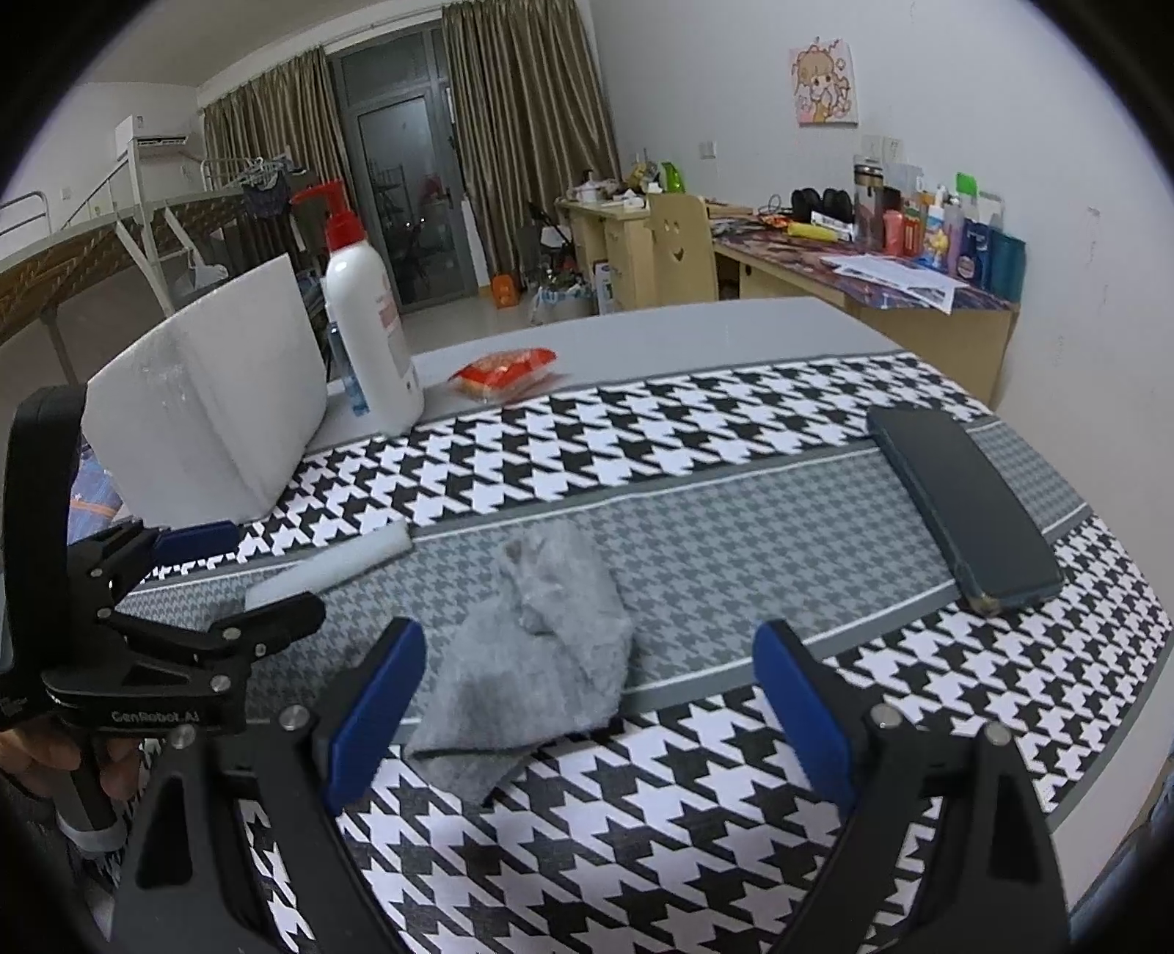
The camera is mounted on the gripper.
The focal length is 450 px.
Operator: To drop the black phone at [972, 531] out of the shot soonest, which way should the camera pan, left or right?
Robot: Left
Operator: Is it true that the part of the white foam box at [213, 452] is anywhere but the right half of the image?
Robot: Yes
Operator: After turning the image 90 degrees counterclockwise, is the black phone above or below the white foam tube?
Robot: Above
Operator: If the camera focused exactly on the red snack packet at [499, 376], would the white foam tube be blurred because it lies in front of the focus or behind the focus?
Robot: In front of the focus
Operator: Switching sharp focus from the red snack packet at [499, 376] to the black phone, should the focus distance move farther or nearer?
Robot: Nearer
